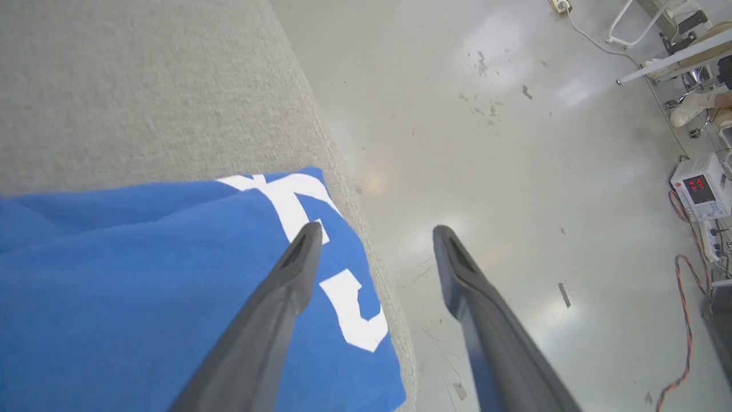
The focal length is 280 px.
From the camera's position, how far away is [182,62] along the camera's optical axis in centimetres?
17.8

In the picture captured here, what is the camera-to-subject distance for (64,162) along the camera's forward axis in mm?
134

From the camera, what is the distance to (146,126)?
0.157 m

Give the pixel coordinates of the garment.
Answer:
(143, 274)

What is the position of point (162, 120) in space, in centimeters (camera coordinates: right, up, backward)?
(-11.9, 4.9, -16.2)

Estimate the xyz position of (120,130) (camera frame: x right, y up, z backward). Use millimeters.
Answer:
(-135, 41, -150)

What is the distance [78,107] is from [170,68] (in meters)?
0.055

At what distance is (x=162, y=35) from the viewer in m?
0.178

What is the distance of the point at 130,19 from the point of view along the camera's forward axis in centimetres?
17.0

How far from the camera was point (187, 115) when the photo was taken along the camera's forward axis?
0.169m

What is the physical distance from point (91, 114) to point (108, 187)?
0.042m

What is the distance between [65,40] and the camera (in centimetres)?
14.9

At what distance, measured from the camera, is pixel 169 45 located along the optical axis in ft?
0.584

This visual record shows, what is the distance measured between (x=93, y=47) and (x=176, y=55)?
43mm
